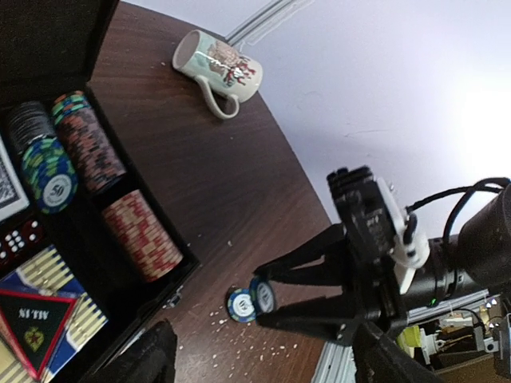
The mug sits 40.4 cm from the gripper's fingertips.
Relative to the jaws, the side-to-side position of the black case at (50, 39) is 17.2 cm to the left.
Moving straight along its axis, the tool tip reaches the level of the black case after 11.8 cm.
